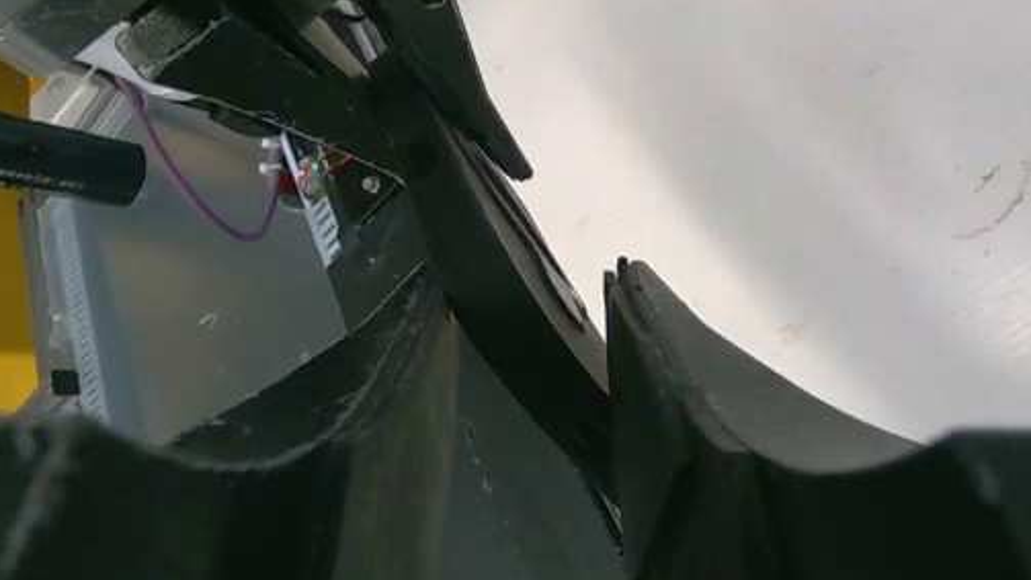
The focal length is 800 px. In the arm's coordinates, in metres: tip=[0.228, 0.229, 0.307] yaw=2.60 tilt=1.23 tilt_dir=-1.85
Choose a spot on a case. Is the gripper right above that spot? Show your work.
Case: pixel (490, 257)
Going straight down, the gripper lands at: (536, 276)
Offset right in the picture ≈ 0.003 m
Offset up in the picture ≈ 0.001 m
Picture right, in the arm's axes = (cos(yaw), sin(yaw)) = (cos(2.60), sin(2.60)) = (-0.857, 0.516)
Picture up, in the arm's axes = (-sin(yaw), cos(yaw)) = (-0.516, -0.857)
Move = offset right × picture right + offset up × picture up = 0.003 × (-0.857, 0.516) + 0.001 × (-0.516, -0.857) = (-0.003, 0.001) m
Goal = tip + move = (0.228, 0.229) + (-0.003, 0.001) = (0.225, 0.230) m
Distance to move = √((-0.003)² + 0.001²) = 0.003 m
Lined up (within 0.02 m)? 0.003 < 0.02, so yes
